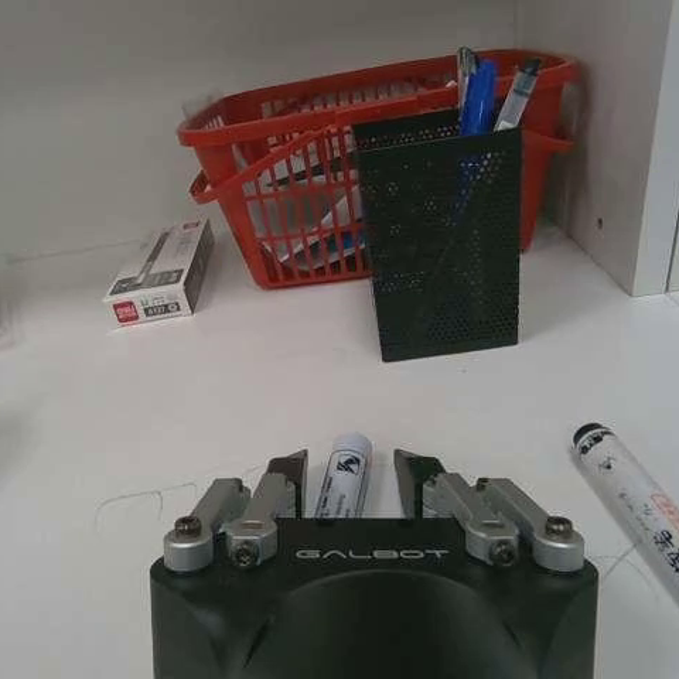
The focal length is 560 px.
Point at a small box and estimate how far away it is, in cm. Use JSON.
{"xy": [159, 270], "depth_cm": 40.0}
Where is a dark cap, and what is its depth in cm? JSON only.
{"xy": [587, 429], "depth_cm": 20.8}
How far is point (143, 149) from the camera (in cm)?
49.8
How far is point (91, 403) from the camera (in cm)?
30.7
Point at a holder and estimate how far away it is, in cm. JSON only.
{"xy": [446, 241], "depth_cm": 26.1}
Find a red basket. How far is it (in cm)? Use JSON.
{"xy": [306, 171], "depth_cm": 33.0}
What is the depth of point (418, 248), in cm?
26.3
